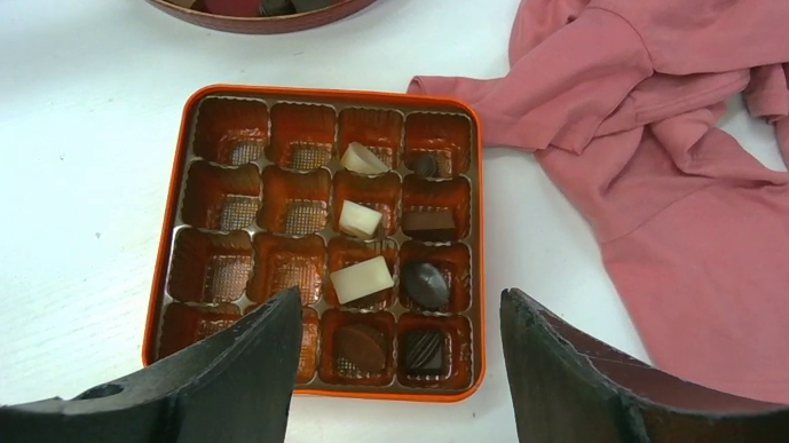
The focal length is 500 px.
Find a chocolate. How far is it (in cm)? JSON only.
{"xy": [423, 279], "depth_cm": 30.8}
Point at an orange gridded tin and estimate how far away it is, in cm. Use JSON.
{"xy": [254, 239], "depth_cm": 30.2}
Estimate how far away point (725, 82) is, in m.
0.35
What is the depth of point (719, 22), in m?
0.35
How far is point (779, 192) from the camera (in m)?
0.36
